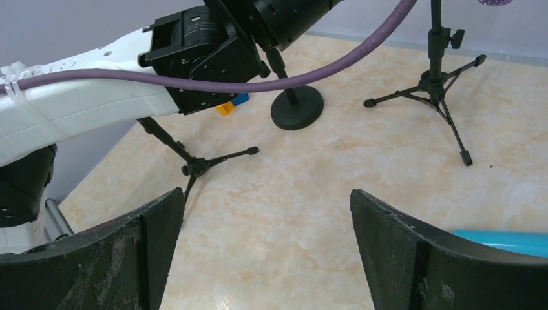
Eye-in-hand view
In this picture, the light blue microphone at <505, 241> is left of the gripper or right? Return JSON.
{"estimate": "right"}

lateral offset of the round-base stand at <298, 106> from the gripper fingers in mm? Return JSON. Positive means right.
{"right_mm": 53}

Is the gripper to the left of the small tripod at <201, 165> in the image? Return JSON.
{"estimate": false}

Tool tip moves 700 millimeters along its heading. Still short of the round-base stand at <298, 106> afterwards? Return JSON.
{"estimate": false}

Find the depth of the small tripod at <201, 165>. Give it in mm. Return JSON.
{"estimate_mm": 545}

